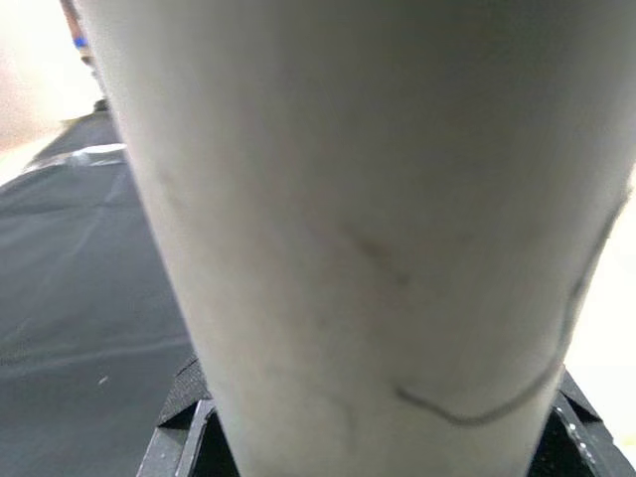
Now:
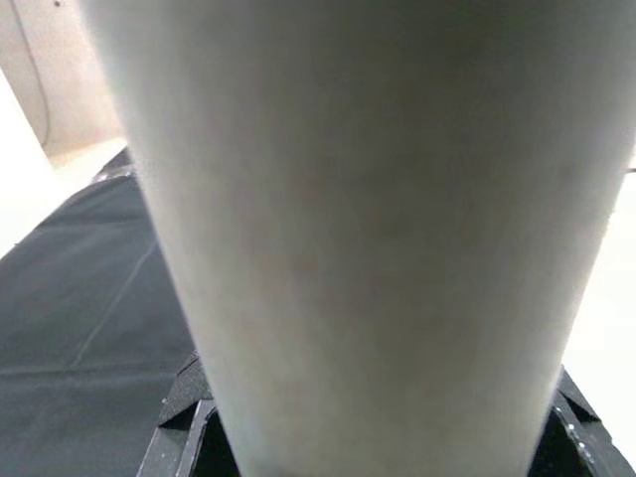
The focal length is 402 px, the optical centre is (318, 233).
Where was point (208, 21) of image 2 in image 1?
out of view
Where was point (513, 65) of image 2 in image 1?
out of view
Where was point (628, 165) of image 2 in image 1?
out of view
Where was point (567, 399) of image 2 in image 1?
on the gripper
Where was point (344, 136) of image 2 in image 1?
out of view
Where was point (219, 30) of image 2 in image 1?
out of view
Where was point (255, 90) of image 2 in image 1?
out of view
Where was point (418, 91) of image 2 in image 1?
out of view
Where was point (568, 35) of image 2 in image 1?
out of view
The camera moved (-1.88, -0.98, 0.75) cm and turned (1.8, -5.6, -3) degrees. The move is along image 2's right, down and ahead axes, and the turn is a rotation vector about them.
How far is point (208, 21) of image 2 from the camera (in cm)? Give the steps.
Same point in image 1: out of view, so can't triangulate
Estimated depth: about 3.7 cm
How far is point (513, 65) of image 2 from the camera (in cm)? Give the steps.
Same point in image 1: out of view, so can't triangulate
Estimated depth: about 3.6 cm
